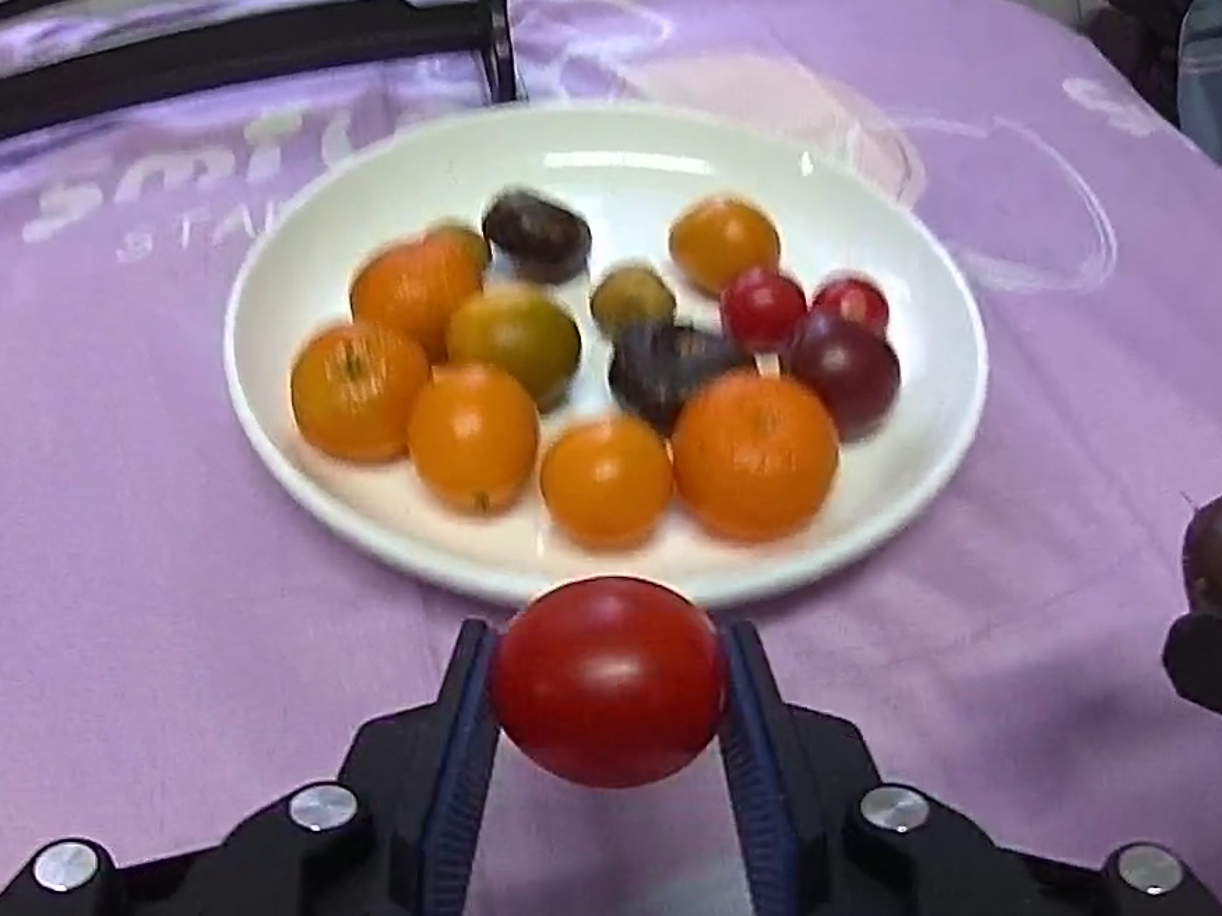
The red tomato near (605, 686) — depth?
Looks like 10.1 centimeters.
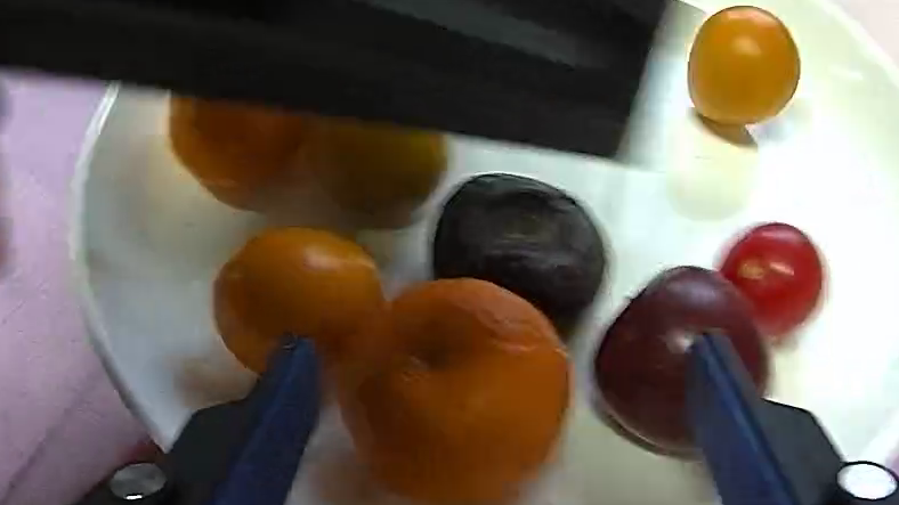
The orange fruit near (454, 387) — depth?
Looks like 12.0 centimeters.
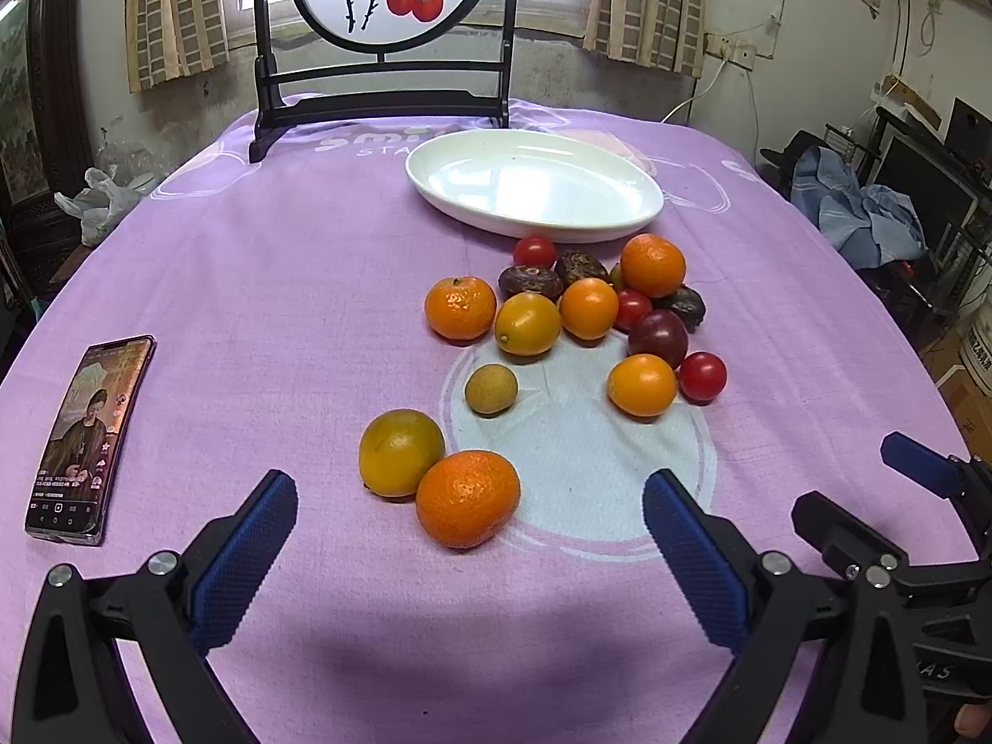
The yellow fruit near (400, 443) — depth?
Looks like 17.3 centimeters.
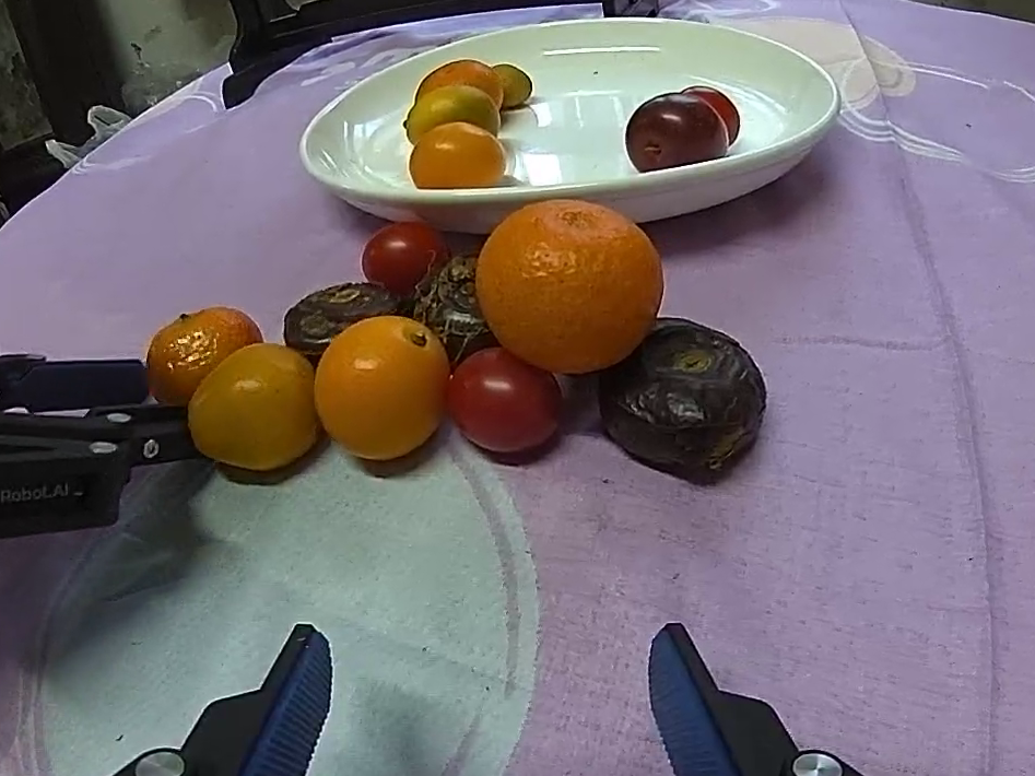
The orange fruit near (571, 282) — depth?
Looks like 14.7 centimeters.
